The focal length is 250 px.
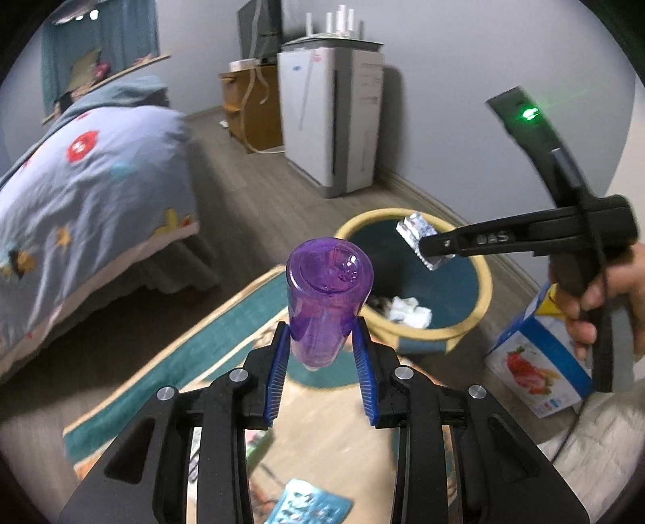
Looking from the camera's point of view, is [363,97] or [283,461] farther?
[363,97]

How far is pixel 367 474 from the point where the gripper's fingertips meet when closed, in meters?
0.204

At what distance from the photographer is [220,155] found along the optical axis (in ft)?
4.217

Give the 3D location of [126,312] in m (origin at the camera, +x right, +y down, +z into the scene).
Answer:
(-0.596, 0.139, 0.572)

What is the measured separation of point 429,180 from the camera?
2.613ft

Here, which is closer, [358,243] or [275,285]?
[275,285]

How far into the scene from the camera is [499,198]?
22.93 inches

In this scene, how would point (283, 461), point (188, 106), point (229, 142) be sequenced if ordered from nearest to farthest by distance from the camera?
point (283, 461), point (229, 142), point (188, 106)

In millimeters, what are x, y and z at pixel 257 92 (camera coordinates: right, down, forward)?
(-333, -883, 1005)

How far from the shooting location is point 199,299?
0.616 m

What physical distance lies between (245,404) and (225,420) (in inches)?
0.47

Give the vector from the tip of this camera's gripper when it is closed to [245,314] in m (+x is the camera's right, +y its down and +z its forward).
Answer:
(-0.106, 0.031, 0.195)

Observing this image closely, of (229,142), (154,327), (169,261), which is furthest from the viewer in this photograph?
(229,142)

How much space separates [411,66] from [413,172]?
0.408 m

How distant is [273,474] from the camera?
194 millimetres

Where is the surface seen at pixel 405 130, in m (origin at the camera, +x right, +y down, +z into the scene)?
(0.302, -0.499, 0.775)

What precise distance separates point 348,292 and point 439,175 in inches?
32.96

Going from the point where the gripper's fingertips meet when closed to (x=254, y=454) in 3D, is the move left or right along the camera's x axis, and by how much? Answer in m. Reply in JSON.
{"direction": "left", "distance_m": 0.073}

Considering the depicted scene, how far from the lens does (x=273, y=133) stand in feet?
4.031

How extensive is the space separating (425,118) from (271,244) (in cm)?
66.9

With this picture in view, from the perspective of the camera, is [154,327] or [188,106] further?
[188,106]

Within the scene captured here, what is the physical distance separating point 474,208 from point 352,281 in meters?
0.785

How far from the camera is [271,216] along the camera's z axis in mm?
856

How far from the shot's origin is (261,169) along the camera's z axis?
1118 mm

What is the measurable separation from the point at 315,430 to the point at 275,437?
0.152 ft

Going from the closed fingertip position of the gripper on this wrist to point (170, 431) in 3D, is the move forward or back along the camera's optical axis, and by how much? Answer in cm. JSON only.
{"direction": "back", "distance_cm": 8.0}

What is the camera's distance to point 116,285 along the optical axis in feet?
1.307
